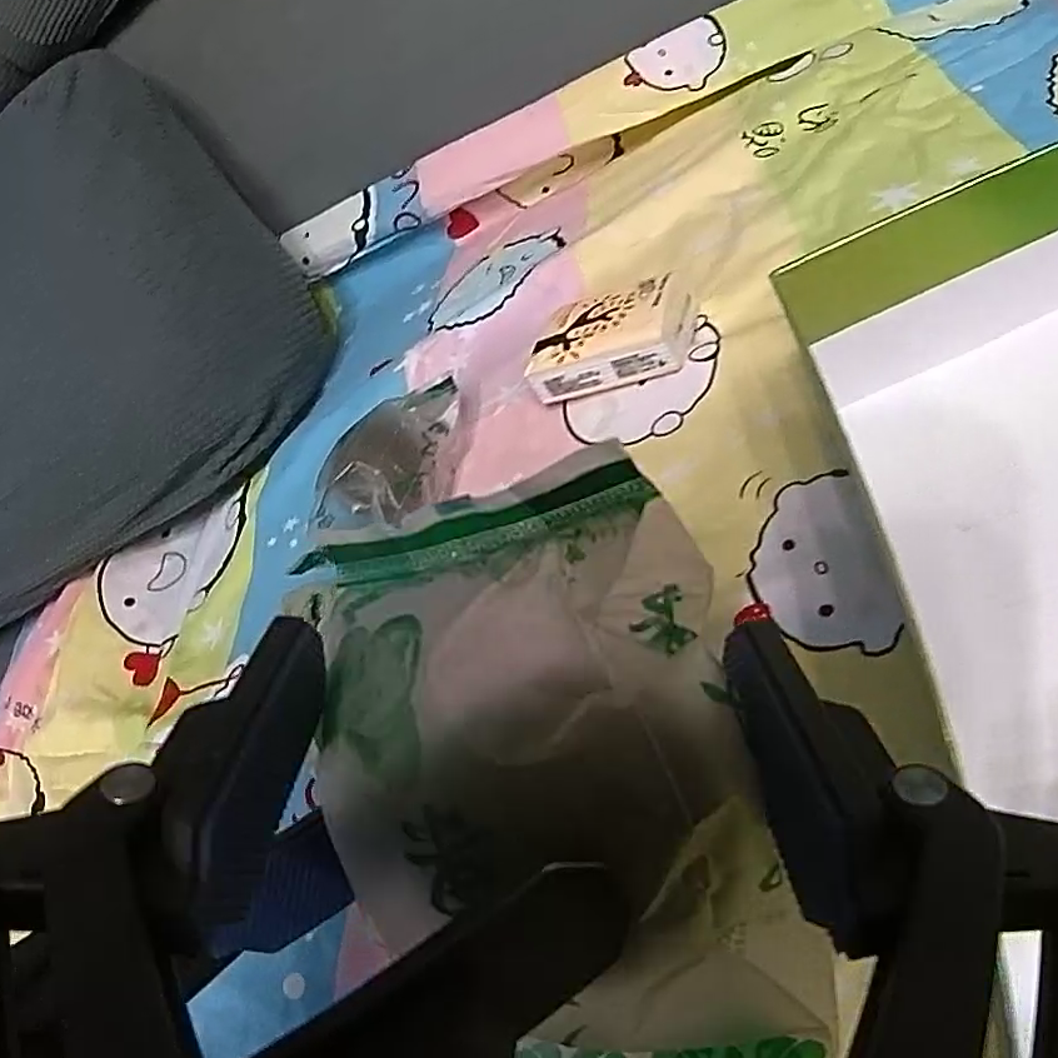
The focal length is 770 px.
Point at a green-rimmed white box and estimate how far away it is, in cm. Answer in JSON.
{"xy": [1024, 397], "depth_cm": 22.2}
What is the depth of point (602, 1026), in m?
0.087
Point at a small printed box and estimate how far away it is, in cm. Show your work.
Pixel: (612, 347)
Opposite edges: (524, 371), (696, 313)
Size in the image = sqrt((696 - 524)^2 + (371 - 313)^2) = 182 px
True size ≈ 8.2 cm
Distance = focal length * true size / size in the image = 770 * 8.2 / 182 = 34.7 cm
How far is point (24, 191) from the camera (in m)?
0.441
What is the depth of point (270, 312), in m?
0.505
